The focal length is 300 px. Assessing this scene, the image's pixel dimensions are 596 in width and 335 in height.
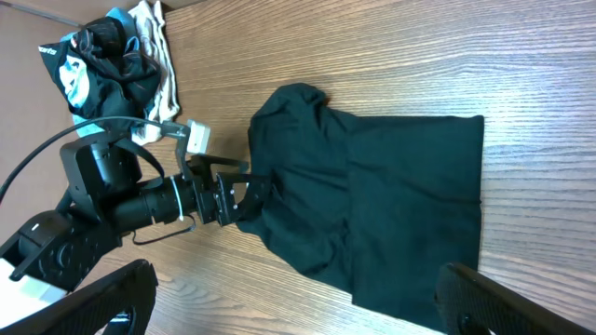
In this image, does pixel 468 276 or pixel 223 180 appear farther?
pixel 223 180

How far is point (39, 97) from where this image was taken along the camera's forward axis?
0.782 meters

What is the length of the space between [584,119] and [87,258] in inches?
20.65

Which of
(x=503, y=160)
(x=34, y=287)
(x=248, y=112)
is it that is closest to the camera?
(x=34, y=287)

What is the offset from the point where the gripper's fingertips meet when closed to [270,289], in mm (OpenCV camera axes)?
(-40, 165, 392)

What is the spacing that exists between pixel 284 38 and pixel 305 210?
26.8 cm

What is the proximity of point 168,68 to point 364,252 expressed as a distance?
50.0cm

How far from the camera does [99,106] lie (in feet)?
1.830

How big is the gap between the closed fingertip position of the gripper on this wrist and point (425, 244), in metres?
0.304

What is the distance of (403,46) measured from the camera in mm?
379

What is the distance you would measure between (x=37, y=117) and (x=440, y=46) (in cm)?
95.2

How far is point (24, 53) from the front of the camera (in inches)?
29.46

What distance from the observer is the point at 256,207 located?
0.439 meters

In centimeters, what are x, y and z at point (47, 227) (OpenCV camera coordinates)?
(-25.2, 6.2, 30.5)

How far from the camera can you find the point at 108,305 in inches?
2.85

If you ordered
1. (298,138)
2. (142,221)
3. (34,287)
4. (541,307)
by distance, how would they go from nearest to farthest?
(541,307), (34,287), (142,221), (298,138)

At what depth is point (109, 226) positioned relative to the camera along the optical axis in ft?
1.100

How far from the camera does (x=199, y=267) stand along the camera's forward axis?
570mm

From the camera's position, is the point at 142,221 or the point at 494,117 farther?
the point at 142,221

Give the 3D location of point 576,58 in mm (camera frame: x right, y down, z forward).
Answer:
(277, -107, 295)

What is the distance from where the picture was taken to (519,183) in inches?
12.54

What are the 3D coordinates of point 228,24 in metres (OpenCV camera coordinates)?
(-0.118, -0.250, 0.530)

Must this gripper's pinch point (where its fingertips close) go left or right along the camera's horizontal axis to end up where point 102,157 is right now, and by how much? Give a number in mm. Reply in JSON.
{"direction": "left", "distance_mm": 207}

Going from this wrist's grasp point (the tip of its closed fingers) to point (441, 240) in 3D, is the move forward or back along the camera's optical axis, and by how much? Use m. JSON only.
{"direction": "forward", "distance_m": 0.249}

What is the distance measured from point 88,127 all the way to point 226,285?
43.6cm

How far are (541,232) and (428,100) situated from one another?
18.3cm
